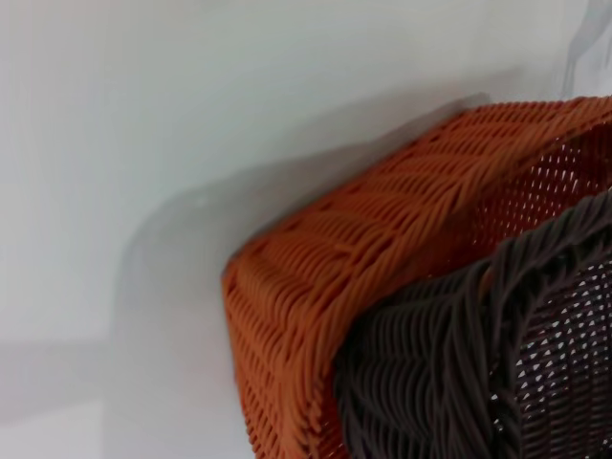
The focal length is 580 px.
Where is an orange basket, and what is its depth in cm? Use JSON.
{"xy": [502, 167], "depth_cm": 26.5}
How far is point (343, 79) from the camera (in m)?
0.286
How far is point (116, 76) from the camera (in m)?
0.205
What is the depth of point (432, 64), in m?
0.332
